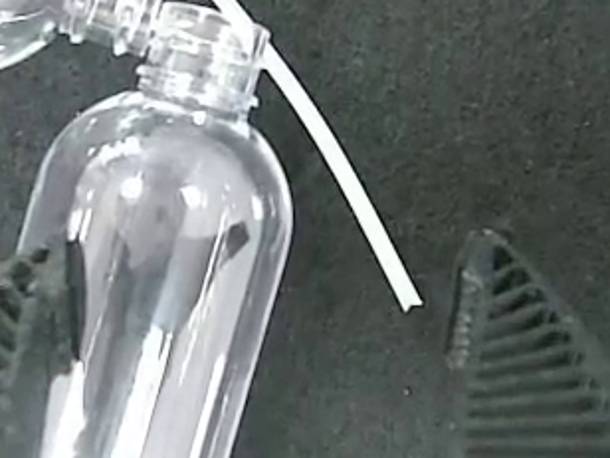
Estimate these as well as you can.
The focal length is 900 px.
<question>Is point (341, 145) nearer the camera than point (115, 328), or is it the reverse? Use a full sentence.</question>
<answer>Measured from the camera, the closer of point (341, 145) and point (115, 328) is point (115, 328).</answer>
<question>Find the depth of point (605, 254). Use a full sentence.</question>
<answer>Point (605, 254) appears at a camera distance of 18.5cm.</answer>
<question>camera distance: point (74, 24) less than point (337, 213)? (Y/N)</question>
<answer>Y</answer>
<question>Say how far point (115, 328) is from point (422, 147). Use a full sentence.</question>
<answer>Point (422, 147) lies at a distance from point (115, 328) of about 7.7cm.</answer>
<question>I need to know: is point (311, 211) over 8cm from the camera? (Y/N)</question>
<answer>Y</answer>
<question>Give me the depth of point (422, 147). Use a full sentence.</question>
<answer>Measured from the camera, point (422, 147) is 17.8cm away.</answer>
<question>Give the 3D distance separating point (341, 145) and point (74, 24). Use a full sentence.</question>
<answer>The real-world distance between point (341, 145) and point (74, 24) is approximately 5.9cm.</answer>
